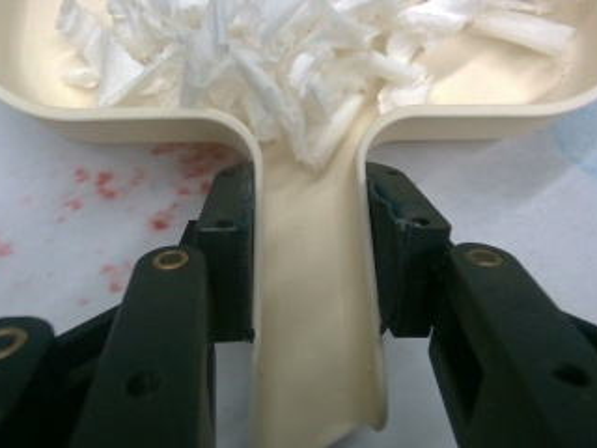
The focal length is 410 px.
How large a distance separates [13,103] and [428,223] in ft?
0.306

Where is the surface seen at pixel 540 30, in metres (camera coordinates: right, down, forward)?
(0.064, -0.051, 0.109)

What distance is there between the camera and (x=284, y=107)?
100mm

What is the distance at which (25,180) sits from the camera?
4.55 inches

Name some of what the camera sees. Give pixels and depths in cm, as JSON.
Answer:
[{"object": "glossy cream dustpan", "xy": [314, 308], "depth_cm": 9.6}]

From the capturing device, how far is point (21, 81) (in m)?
0.104

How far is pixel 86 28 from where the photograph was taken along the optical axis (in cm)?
10.5

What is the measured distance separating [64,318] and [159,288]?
6.8cm

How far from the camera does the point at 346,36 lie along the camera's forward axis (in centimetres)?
10.2

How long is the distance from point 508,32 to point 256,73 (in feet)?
0.226

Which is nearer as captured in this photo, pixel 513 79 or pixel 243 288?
pixel 243 288

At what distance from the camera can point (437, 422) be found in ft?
0.359

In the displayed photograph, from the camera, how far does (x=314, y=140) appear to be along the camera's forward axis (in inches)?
4.02

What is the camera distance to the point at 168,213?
11.6 cm

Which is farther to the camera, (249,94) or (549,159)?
(549,159)

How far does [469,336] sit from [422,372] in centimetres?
5.4

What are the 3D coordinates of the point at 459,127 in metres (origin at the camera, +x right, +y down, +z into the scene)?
(0.040, -0.024, 0.101)

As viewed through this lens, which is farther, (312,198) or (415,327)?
(312,198)
